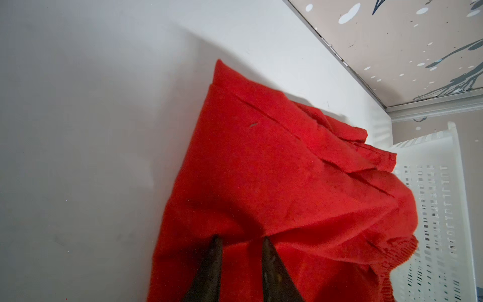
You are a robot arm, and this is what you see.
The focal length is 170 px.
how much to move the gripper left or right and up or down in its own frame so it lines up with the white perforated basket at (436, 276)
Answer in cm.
32.1 centimetres right, 21.1 centimetres down.
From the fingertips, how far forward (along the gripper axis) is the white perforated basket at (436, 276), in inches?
About 3.7 inches.
